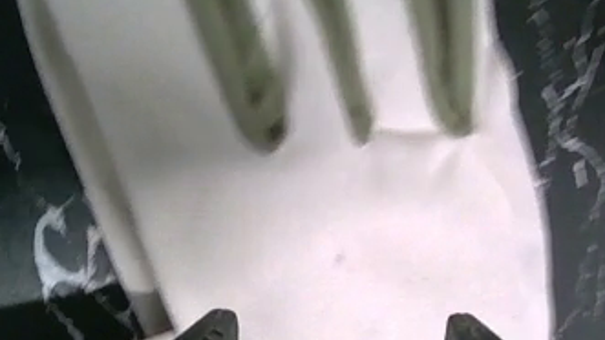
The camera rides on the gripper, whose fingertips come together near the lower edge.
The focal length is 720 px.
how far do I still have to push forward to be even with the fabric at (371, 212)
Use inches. approximately 2.4 inches
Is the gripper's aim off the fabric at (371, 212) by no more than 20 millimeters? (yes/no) no
